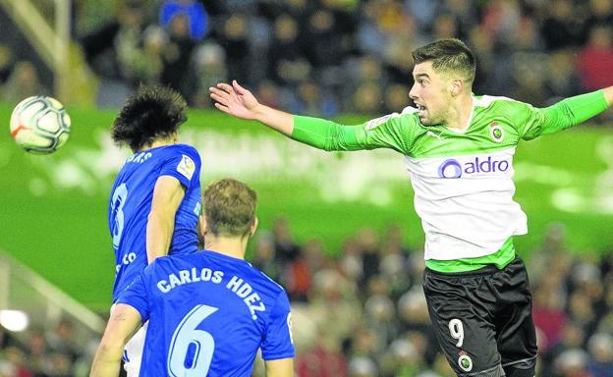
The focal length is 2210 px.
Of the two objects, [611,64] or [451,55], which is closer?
[451,55]

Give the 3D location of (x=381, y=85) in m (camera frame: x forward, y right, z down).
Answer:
(32.75, 1.11, -1.52)

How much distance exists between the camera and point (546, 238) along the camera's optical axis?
32.5m

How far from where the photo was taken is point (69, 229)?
28359 mm

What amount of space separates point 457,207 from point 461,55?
901 millimetres

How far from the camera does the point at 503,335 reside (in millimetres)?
13367

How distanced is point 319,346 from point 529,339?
49.1 feet

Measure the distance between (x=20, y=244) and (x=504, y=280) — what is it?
15.6 m

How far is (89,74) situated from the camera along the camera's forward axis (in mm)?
30453

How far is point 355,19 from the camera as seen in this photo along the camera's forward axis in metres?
34.6

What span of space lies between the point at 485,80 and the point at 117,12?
19.7ft

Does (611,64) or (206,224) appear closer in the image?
(206,224)

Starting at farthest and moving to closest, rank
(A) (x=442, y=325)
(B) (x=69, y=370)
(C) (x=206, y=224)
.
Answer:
1. (B) (x=69, y=370)
2. (A) (x=442, y=325)
3. (C) (x=206, y=224)

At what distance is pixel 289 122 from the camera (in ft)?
40.9

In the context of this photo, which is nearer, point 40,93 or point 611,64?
point 40,93

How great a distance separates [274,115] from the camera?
12.4 m

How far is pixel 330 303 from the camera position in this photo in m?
29.2

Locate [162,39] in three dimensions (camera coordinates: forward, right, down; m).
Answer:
(30.69, -2.00, -2.07)

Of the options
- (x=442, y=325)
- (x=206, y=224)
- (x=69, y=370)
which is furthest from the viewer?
(x=69, y=370)

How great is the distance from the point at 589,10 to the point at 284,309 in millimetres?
26149

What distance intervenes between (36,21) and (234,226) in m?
19.3

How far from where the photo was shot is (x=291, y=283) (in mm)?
30109

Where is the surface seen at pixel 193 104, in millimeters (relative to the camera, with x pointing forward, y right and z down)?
(30687, -1576, -1167)
